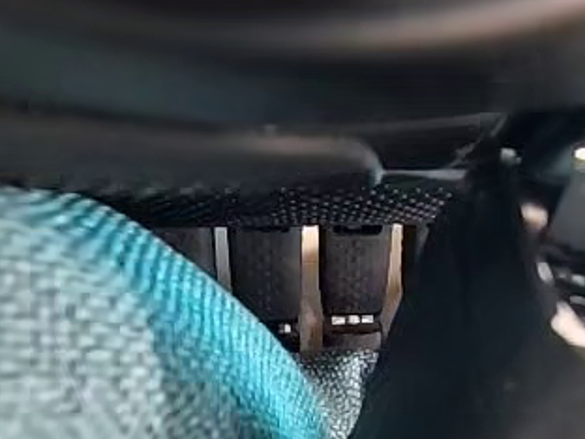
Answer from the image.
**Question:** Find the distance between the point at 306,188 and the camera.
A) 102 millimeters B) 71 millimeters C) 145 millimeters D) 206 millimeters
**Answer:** B)

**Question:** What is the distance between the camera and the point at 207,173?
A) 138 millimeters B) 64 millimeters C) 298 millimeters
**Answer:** B)

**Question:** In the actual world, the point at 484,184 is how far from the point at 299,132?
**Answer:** 22 millimeters.

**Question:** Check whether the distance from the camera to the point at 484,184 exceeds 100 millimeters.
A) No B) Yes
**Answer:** A)

